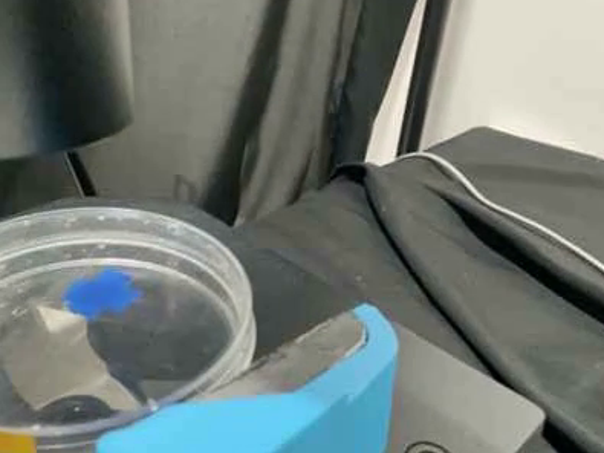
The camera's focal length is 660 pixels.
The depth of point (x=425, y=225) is 0.692 m.
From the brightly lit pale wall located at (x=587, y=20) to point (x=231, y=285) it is 0.788 m.
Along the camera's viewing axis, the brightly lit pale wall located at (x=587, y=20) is 0.839 m out.
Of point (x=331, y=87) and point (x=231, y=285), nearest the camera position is point (x=231, y=285).
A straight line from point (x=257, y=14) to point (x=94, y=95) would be 0.833 m long.
